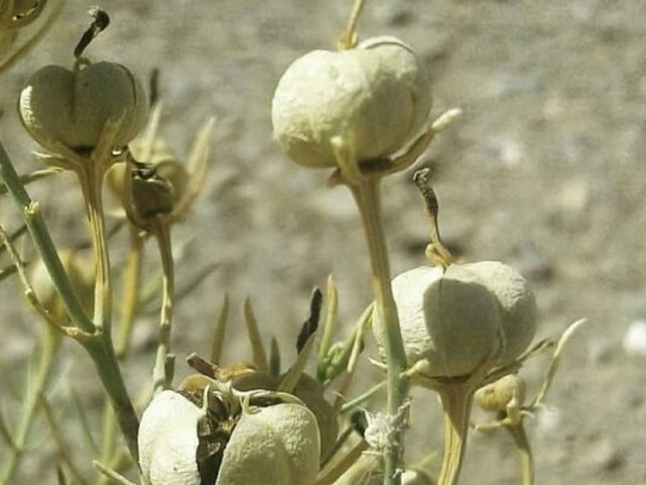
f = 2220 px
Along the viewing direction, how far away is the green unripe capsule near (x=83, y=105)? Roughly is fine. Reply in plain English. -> 146 mm or so.
